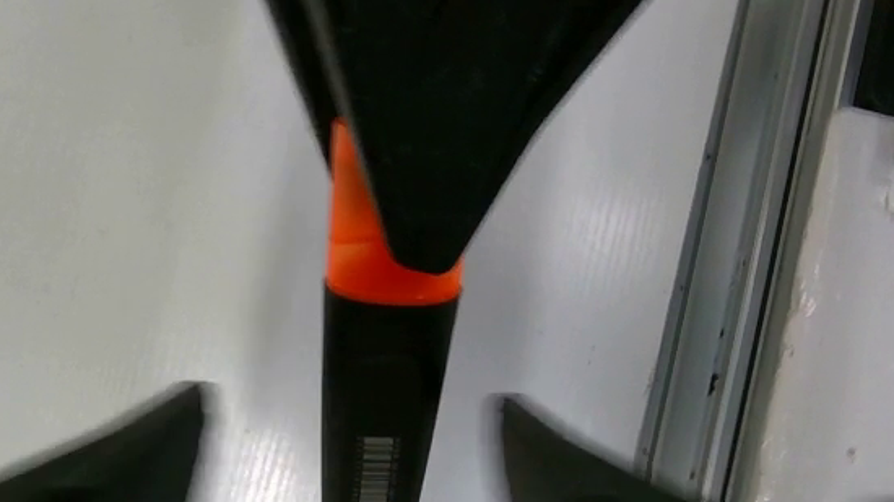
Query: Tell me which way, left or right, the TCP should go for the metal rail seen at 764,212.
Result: For the metal rail seen at 764,212, it's right.
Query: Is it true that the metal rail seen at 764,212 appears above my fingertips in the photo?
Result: Yes.
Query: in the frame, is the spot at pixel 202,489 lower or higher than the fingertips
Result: The spot at pixel 202,489 is lower in the frame.
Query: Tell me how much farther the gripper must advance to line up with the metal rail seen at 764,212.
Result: Close to 17.4 cm.
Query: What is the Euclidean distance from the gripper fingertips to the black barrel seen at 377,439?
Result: approx 1.2 cm
